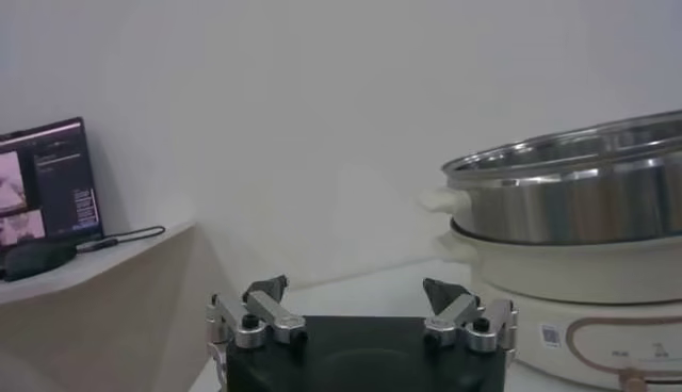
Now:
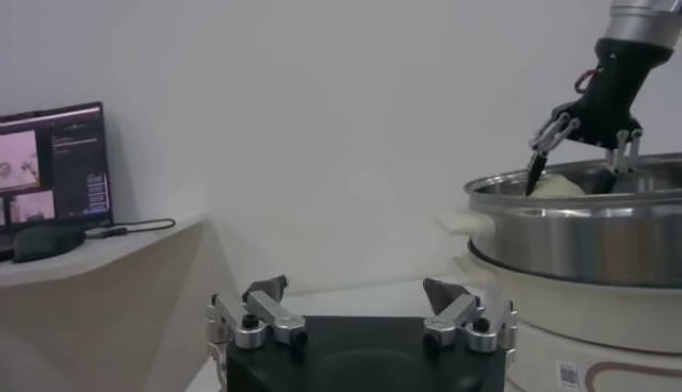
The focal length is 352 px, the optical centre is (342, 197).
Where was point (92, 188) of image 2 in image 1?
[79, 203]
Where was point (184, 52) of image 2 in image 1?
[160, 61]
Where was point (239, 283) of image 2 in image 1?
[236, 284]
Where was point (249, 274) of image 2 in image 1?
[245, 274]
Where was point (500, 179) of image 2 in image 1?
[477, 157]
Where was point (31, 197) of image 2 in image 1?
[19, 218]
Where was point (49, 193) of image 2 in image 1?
[37, 212]
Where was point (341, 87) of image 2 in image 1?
[318, 82]
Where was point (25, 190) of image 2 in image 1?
[12, 211]
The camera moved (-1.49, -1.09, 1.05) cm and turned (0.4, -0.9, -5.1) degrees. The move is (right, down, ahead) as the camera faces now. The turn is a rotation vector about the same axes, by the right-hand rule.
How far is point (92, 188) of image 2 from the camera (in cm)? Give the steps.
Match in image 1: (79, 203)
Lens distortion: small
With the camera's turn undone = (79, 203) rotated by (-0.4, 0.9, 5.1) degrees = (88, 182)
Parallax in y = 182 - 188 = -6 px, too small to triangulate
Depth ≈ 71.7 cm
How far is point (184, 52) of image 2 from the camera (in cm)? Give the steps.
Match in image 1: (160, 61)
Lens distortion: small
With the camera's turn undone = (160, 61) rotated by (-0.4, 0.9, 5.1) degrees = (180, 50)
Parallax in x = 180 - 184 = -4 px, too small to triangulate
Depth ≈ 72.2 cm
